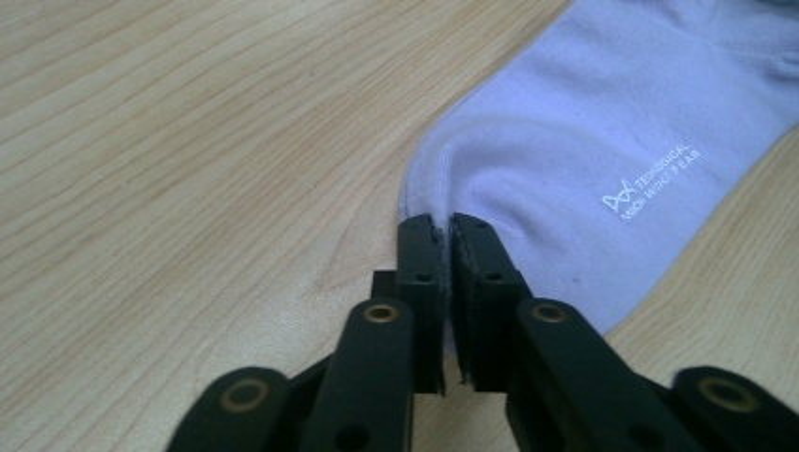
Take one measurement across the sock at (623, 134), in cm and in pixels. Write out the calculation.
Physical size ~ 8.0 cm
Opposite edges: (526, 49), (710, 212)
Apparent size = sqrt((710 - 526)**2 + (212 - 49)**2) = 246 px
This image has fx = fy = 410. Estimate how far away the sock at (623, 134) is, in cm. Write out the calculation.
Depth = focal length * physical size / apparent size = 410 * 8.0 / 246 = 13.3 cm
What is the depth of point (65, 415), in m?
0.10
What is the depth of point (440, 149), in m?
0.12
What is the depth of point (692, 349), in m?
0.12
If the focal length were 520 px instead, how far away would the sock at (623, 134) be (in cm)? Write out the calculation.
Depth = focal length * physical size / apparent size = 520 * 8.0 / 246 = 16.9 cm
